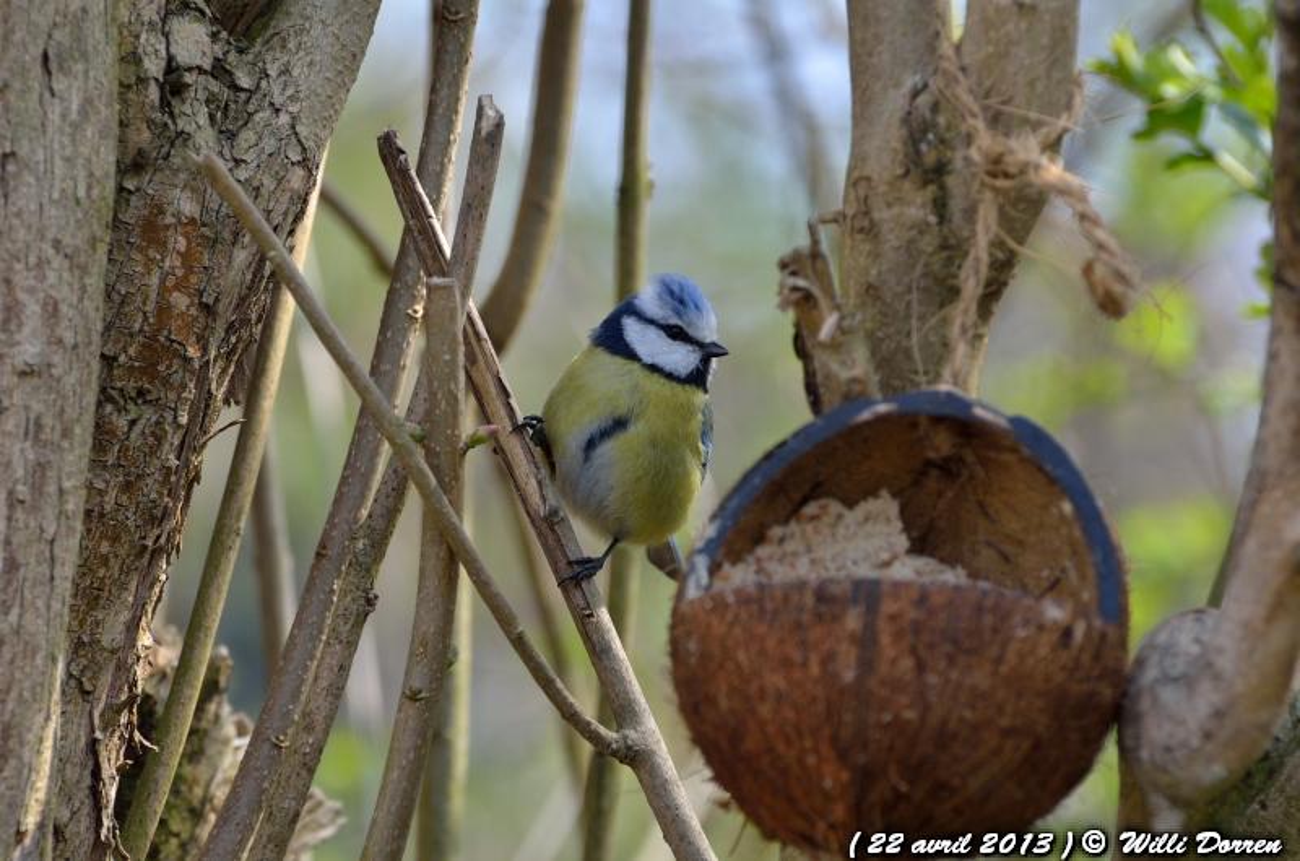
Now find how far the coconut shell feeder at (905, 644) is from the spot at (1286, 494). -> Around 0.100 metres
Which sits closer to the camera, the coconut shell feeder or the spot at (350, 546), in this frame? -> The coconut shell feeder
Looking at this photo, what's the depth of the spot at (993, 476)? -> Around 0.621 metres
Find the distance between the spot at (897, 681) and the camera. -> Around 0.558 metres
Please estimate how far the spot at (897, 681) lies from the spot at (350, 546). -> Around 0.222 metres
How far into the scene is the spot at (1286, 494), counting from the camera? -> Around 0.552 metres
